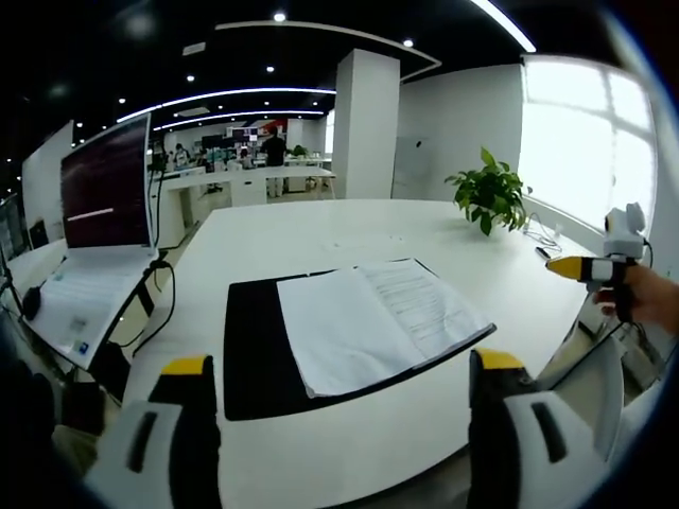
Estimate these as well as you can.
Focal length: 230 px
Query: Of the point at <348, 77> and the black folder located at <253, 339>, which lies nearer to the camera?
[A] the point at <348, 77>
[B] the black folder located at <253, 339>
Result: [B] the black folder located at <253, 339>
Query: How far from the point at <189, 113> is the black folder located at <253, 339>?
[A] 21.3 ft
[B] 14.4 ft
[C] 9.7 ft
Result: [A] 21.3 ft
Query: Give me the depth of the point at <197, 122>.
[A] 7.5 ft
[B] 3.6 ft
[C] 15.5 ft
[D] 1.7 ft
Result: [C] 15.5 ft
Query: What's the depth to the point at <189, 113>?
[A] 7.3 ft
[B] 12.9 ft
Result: [B] 12.9 ft
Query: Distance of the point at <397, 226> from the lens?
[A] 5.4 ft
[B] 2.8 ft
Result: [B] 2.8 ft
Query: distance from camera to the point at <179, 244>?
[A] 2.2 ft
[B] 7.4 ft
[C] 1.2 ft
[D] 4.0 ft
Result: [B] 7.4 ft
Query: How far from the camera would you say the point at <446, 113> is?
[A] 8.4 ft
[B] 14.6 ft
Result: [A] 8.4 ft
